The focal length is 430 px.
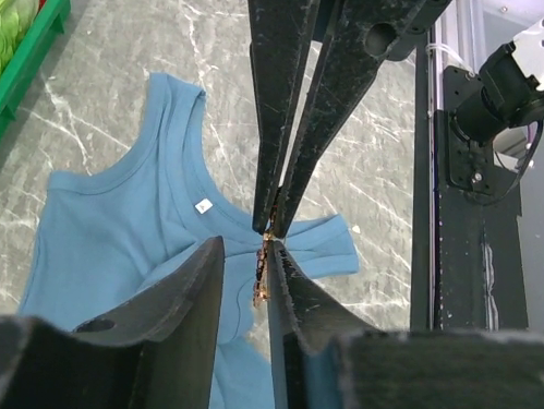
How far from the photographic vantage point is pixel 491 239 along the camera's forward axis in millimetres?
542

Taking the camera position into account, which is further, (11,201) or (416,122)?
(416,122)

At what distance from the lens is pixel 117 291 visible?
0.400 meters

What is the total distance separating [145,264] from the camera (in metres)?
0.406

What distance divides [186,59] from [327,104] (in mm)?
447

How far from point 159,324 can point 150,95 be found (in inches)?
17.26

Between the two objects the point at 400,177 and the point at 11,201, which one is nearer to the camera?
the point at 11,201

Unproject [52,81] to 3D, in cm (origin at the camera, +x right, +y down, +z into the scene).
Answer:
(-24.4, -13.7, 46.4)

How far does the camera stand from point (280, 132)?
12.7cm

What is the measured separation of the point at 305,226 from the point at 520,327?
28.3 centimetres

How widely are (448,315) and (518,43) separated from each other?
12.21 inches

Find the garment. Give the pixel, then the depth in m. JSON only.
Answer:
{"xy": [121, 229], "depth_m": 0.412}

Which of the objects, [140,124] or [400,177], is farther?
[400,177]

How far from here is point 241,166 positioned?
489 mm

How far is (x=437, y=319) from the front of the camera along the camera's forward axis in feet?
1.600

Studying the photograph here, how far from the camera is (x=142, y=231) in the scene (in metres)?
0.426

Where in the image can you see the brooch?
(263,273)

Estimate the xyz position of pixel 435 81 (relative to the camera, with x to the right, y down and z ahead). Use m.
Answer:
(0.239, -0.181, 0.626)

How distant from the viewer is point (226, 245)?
0.433 metres
